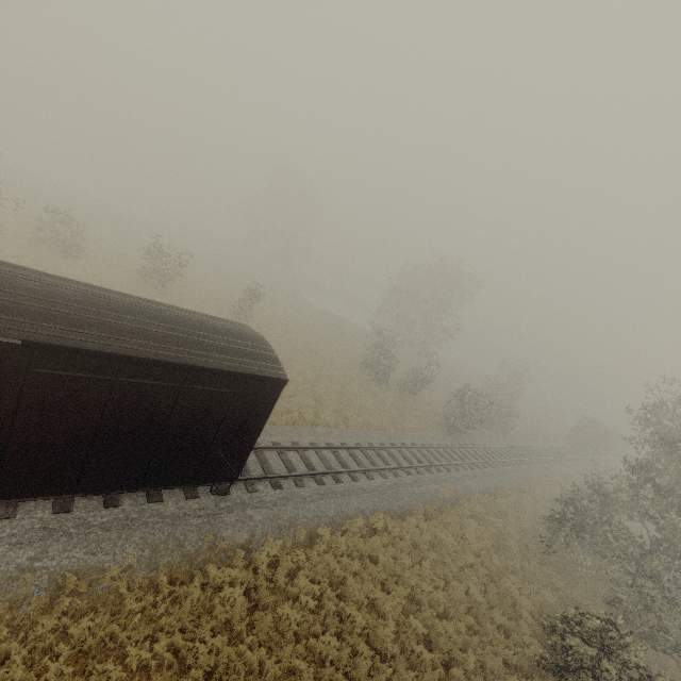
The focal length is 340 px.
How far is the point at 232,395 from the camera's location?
28.5 ft

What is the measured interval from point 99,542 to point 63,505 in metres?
1.27

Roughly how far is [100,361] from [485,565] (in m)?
16.7

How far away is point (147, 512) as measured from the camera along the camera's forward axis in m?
9.27

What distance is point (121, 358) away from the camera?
6707 mm

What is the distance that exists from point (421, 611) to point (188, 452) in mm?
8857

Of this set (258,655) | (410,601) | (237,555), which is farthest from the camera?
(410,601)

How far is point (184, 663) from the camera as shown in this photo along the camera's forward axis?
7.36m

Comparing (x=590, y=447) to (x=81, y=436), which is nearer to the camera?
(x=81, y=436)

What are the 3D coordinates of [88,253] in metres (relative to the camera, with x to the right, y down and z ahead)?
(-18.42, -6.35, 24.92)

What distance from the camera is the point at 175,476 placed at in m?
8.92

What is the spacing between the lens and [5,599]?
6.61 m

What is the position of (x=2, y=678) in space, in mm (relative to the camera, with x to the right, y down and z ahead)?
(-5806, 5806, 5852)

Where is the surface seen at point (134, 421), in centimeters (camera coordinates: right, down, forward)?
(-457, 181, 756)

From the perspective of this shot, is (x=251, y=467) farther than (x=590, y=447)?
No

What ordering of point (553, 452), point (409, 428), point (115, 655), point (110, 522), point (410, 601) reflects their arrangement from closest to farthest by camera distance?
point (115, 655), point (110, 522), point (410, 601), point (409, 428), point (553, 452)

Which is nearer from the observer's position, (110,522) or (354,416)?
(110,522)

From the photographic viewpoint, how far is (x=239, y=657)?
7.86 meters

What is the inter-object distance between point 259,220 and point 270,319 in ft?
100

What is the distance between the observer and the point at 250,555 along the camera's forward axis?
10016 millimetres

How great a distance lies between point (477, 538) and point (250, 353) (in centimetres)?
1501

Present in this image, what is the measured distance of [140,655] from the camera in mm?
6973
